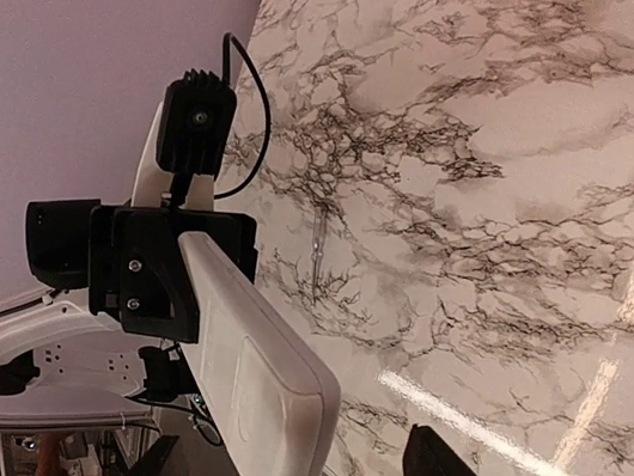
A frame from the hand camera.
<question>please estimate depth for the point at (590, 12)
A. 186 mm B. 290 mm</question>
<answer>B</answer>
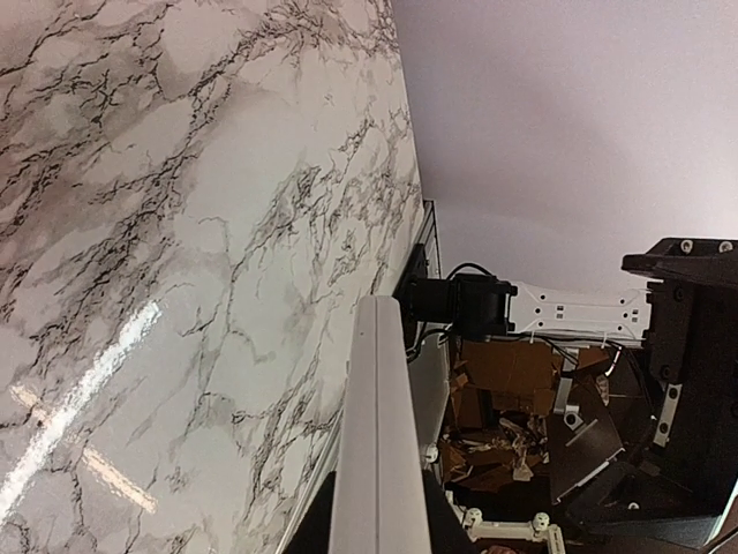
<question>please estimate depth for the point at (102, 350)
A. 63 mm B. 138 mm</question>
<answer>B</answer>
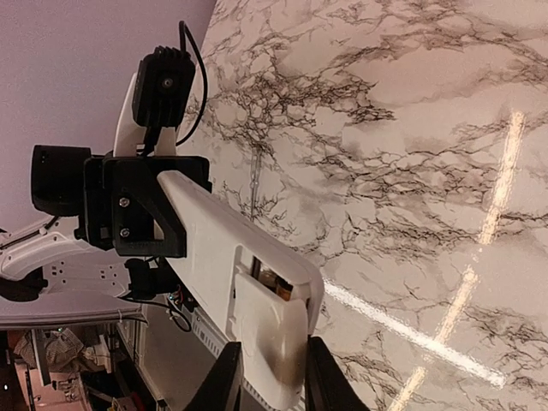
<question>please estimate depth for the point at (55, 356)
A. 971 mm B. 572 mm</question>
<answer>A</answer>
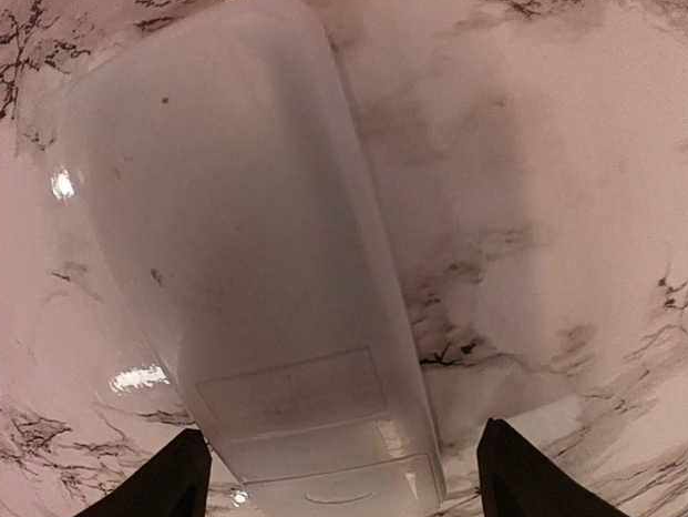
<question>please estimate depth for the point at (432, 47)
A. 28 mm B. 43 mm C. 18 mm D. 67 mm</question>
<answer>D</answer>
